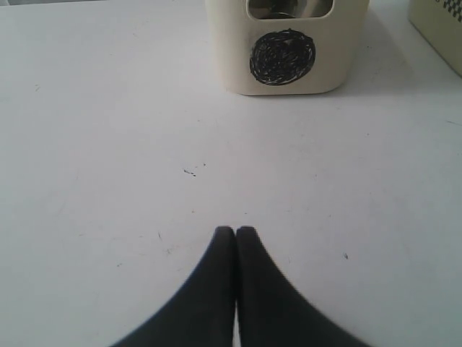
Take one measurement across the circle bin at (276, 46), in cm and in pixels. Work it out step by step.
Real size ≈ 14.4 cm
Edge pixels: (214, 47), (356, 47)
Size in the image = 356 - 214 = 142 px
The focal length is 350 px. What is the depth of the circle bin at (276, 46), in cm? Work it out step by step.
Distance = focal length · real size / size in the image = 350 · 14.4 / 142 = 35.5 cm
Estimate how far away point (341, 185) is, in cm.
30.2
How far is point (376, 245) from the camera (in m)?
0.257
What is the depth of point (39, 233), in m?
0.275
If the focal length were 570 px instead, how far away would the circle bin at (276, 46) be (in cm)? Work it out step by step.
Distance = focal length · real size / size in the image = 570 · 14.4 / 142 = 57.8 cm
